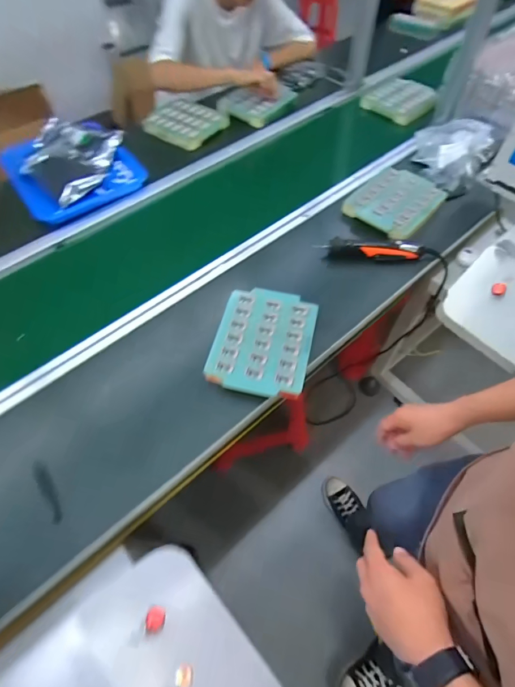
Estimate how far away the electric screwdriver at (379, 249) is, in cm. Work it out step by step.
Opposite edges: (318, 247), (439, 253)
True size across the view ≈ 27.9 cm
Size in pixels = √((439 - 318)² + (253 - 247)²) = 121 px
Focal length ≈ 370 px
Depth = focal length × true size / size in pixels = 370 × 27.9 / 121 = 85.3 cm
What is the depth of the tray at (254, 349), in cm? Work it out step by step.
Opposite edges: (271, 290), (250, 395)
True size across the view ≈ 20.4 cm
Size in pixels = √((271 - 250)² + (395 - 290)²) = 107 px
Depth = focal length × true size / size in pixels = 370 × 20.4 / 107 = 70.5 cm
